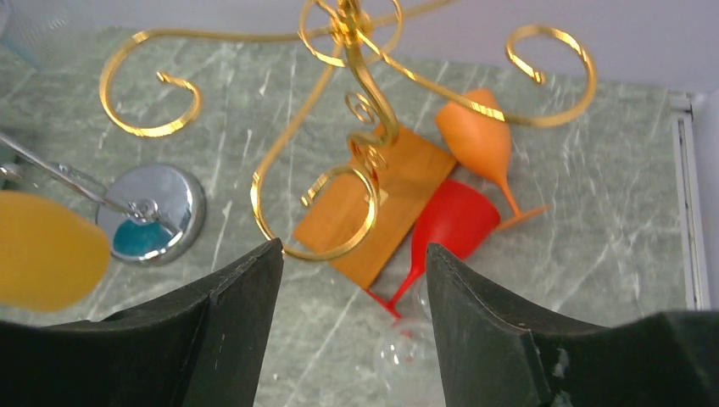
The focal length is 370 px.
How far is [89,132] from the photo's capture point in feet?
1.839

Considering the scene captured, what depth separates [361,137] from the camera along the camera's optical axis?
0.336m

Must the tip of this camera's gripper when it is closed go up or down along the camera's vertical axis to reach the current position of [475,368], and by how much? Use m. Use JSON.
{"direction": "down", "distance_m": 0.017}

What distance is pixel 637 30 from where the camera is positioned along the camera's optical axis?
463 mm

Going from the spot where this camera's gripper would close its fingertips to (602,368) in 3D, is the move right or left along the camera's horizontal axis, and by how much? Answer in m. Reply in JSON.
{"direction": "right", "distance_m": 0.033}

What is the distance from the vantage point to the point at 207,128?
55.3 cm

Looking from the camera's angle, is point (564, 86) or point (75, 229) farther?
point (564, 86)

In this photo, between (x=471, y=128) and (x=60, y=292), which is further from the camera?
(x=471, y=128)

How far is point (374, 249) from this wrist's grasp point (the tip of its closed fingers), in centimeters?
31.8

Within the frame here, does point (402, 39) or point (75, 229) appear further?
point (402, 39)

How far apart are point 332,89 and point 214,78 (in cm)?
19.0

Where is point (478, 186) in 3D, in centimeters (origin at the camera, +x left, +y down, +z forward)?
(-15.4, -2.0, 50.3)

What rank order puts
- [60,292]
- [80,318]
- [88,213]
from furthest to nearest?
[88,213] > [80,318] > [60,292]

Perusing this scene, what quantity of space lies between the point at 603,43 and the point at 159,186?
2.076 feet

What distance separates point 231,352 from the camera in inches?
3.74

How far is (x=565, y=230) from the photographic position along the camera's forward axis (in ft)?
1.579

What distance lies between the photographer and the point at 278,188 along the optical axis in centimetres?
51.7

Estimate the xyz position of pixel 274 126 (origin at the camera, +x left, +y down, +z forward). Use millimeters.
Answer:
(137, -112, 548)

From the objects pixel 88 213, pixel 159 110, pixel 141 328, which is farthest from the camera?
pixel 159 110

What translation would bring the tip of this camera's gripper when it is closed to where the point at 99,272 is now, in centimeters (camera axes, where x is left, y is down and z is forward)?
(21.8, 4.1, 15.7)

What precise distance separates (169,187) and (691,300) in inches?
27.11

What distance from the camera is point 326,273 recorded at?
47.9cm

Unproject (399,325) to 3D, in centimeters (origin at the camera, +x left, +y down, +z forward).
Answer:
(-4.2, 15.3, 45.5)

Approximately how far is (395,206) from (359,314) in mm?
144

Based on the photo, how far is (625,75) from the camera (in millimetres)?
535

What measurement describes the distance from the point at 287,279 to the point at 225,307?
402 millimetres

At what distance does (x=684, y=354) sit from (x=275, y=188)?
511 mm
